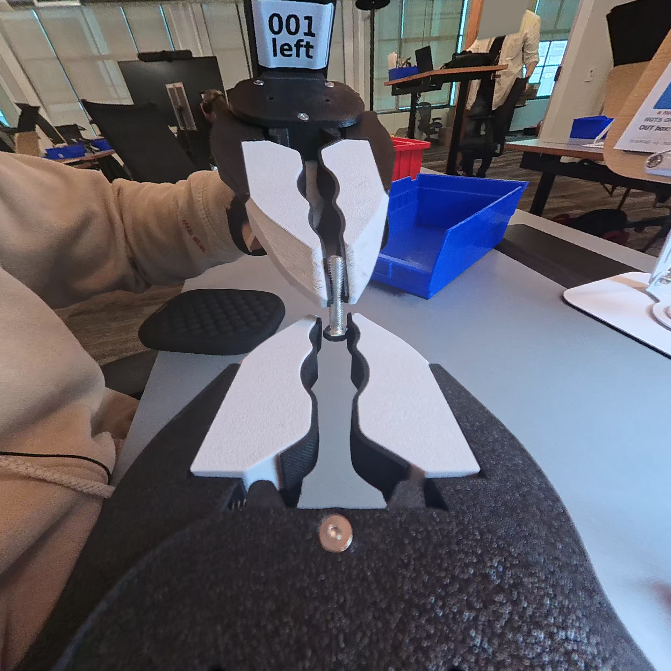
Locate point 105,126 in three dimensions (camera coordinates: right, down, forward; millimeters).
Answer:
(-674, -612, 823)

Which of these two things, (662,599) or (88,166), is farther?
(88,166)

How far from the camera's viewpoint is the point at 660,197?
1.838 m

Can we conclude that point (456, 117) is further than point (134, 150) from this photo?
Yes

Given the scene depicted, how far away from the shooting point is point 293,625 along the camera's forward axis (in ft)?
0.131

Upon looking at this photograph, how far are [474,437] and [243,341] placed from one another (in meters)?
0.296

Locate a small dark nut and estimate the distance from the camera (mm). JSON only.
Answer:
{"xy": [336, 332], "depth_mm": 119}

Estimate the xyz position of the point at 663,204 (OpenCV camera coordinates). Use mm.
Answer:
(2683, -1069, 2305)

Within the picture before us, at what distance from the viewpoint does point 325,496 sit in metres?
0.207

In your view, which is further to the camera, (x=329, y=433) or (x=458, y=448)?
(x=329, y=433)

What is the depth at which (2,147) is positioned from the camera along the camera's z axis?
2.697 metres

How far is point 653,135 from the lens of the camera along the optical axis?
287 millimetres

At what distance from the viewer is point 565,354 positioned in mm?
301

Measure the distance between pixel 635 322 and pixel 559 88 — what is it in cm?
542.4

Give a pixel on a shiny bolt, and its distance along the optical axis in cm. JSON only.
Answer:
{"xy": [336, 287], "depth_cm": 11.1}

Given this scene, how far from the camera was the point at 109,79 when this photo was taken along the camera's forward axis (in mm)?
4914

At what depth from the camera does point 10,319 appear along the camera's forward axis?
206 millimetres

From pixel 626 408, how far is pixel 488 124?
3982 millimetres

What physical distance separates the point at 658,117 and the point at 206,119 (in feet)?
11.095
